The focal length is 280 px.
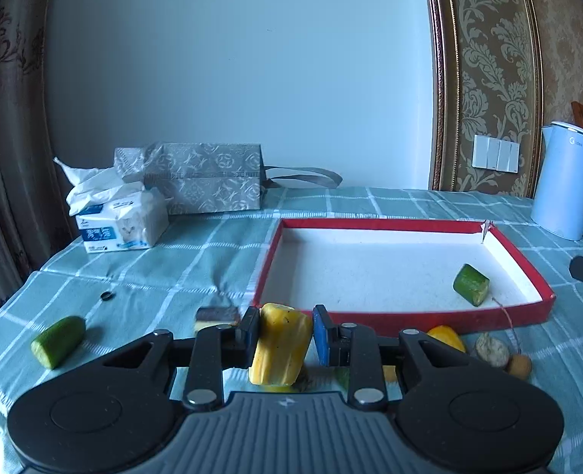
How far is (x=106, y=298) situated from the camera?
0.918 feet

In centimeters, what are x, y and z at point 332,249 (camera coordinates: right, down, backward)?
(5.3, 1.7, -37.2)

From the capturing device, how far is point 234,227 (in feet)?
1.461

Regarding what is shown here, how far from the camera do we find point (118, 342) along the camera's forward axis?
225mm

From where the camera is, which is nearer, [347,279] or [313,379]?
[313,379]

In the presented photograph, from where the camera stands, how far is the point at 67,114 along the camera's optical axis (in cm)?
70.1

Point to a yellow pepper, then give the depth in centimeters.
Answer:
[280,345], 13.4 centimeters

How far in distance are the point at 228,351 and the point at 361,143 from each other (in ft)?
2.428

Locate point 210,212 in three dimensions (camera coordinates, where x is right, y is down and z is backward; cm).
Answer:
(-14.1, -4.3, -48.2)

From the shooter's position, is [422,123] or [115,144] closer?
[422,123]

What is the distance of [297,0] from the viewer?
22.43 inches

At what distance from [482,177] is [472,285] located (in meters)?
0.585

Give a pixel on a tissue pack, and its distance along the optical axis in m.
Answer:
[122,227], 0.367 m

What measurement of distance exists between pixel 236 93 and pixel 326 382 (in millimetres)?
733

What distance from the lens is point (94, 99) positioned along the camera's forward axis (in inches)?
27.13

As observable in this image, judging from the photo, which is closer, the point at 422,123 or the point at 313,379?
the point at 313,379

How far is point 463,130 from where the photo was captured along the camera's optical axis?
61.1cm

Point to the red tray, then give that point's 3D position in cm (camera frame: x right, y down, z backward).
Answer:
[403, 321], at (9.2, 6.8, -21.3)

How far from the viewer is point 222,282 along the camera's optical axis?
0.315 metres

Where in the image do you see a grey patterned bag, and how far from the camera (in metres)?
(209, 181), 0.489 metres

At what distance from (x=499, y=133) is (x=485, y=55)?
0.224m
